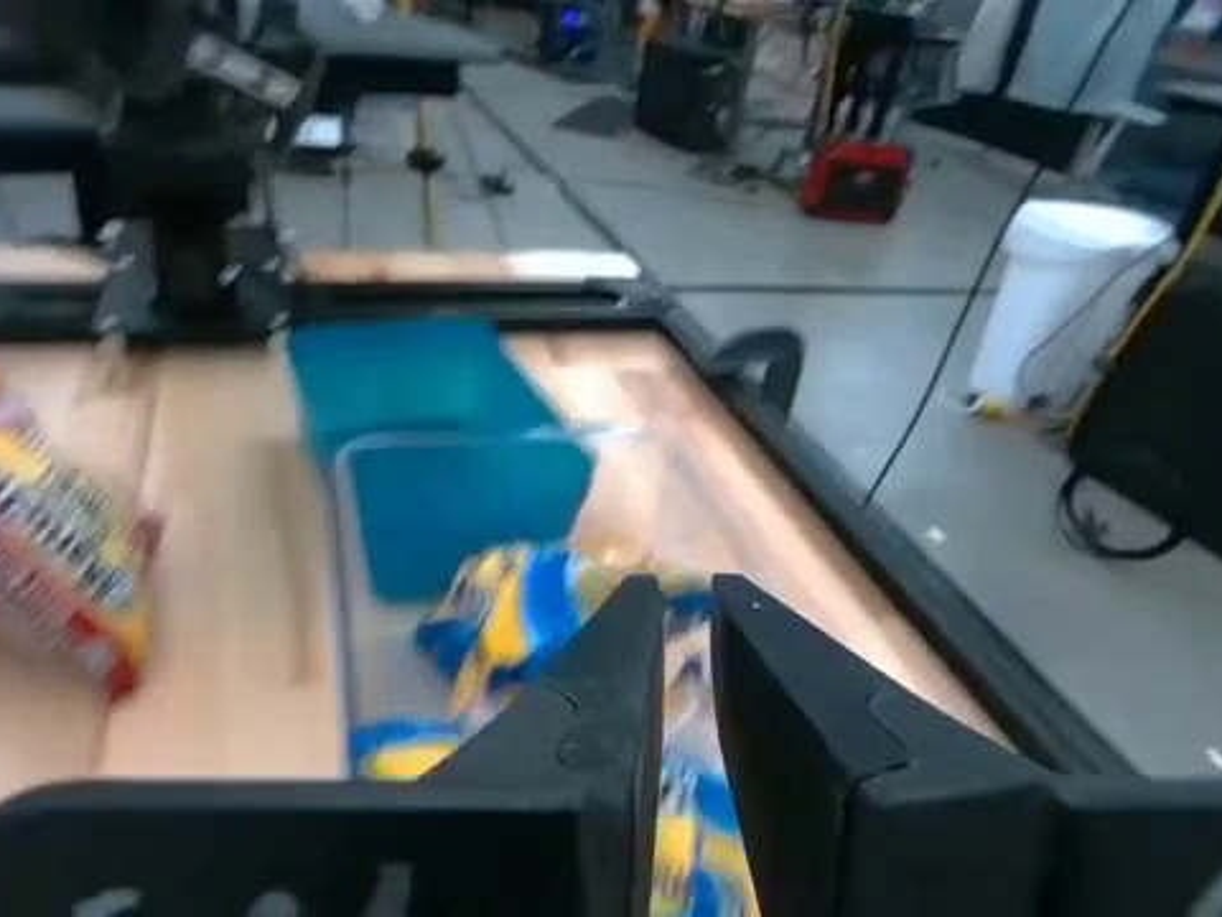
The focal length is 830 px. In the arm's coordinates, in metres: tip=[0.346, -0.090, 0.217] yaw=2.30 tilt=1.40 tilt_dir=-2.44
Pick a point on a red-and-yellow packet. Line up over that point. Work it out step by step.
Red-and-yellow packet: at (52, 533)
Going straight down, the gripper lands: below the picture
Error right in the picture ≈ -0.207 m
Error up in the picture ≈ 0.172 m
Picture right, in the arm's axes = (cos(yaw), sin(yaw)) = (cos(2.30), sin(2.30)) = (-0.666, 0.746)
Picture up, in the arm's axes = (-sin(yaw), cos(yaw)) = (-0.746, -0.666)
Move = error right × picture right + error up × picture up = -0.207 × (-0.666, 0.746) + 0.172 × (-0.746, -0.666) = (0.010, -0.269) m
New position = tip + move = (0.346, -0.090) + (0.010, -0.269) = (0.356, -0.359) m
Distance to move = √(0.010² + (-0.269)²) = 0.269 m
Lined up already (within 0.02 m)? 0.269 ≥ 0.02, so no
